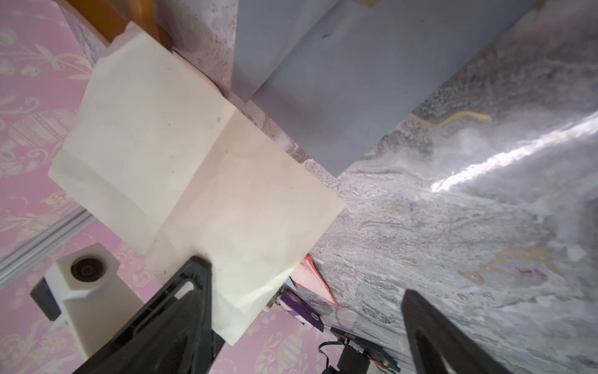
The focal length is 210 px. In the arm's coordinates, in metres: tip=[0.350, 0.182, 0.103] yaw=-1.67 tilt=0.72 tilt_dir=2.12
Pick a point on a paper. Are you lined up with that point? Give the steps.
Paper: pixel (194, 168)
Spot straight below the gripper: (378, 172)
Error right in the picture ≈ -0.107 m
Error up in the picture ≈ -0.001 m
Picture right, in the arm's axes = (cos(yaw), sin(yaw)) = (cos(-1.67), sin(-1.67)) = (-0.099, -0.995)
Picture up, in the arm's axes = (-sin(yaw), cos(yaw)) = (0.995, -0.099)
Move = error right × picture right + error up × picture up = -0.107 × (-0.099, -0.995) + (-0.001) × (0.995, -0.099) = (0.010, 0.107) m
Target = tip + move = (0.350, 0.182) + (0.010, 0.107) = (0.360, 0.289) m
Length of the move = √(0.010² + 0.107²) = 0.107 m
Lined up (within 0.02 m)? 0.107 ≥ 0.02, so no
